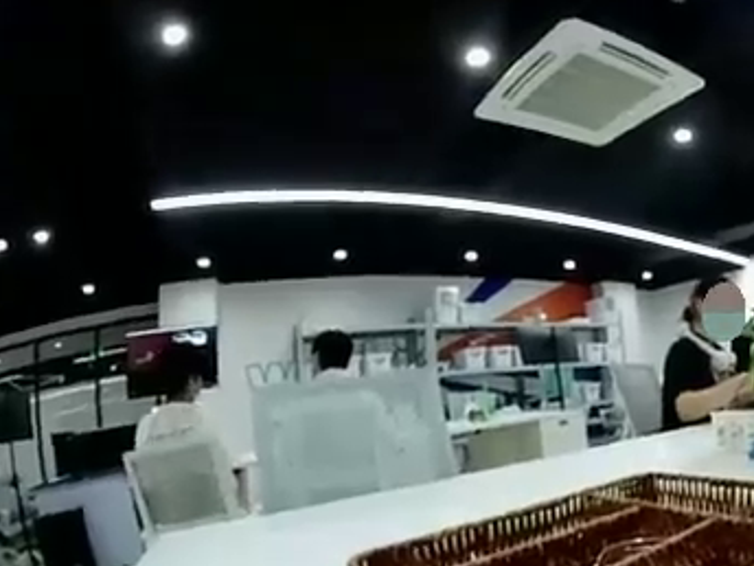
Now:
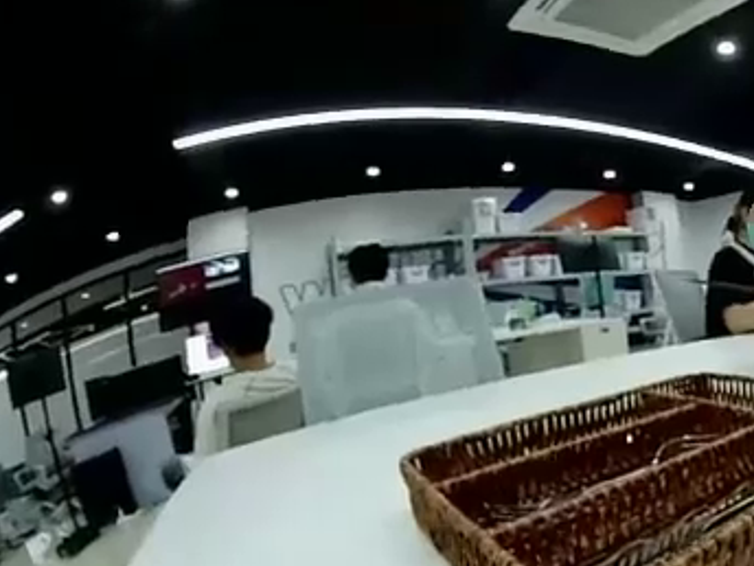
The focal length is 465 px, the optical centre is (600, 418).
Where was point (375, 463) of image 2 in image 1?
[327, 559]
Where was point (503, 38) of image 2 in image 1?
[468, 126]
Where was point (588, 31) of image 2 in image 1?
[550, 120]
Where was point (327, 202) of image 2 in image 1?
[295, 282]
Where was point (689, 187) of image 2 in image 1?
[647, 276]
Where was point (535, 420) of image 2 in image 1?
[481, 524]
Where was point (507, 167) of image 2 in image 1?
[470, 256]
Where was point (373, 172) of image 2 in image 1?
[341, 255]
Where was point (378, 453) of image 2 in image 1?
[329, 549]
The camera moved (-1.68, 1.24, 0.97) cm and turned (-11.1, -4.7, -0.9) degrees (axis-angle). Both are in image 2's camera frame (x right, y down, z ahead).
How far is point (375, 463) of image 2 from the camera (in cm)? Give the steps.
Same point in image 1: (327, 559)
Lens distortion: too large to triangulate
Estimated depth ≈ 49.0 cm
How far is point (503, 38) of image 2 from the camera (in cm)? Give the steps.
Same point in image 1: (468, 126)
Lens distortion: too large to triangulate
Estimated depth ≈ 224.6 cm
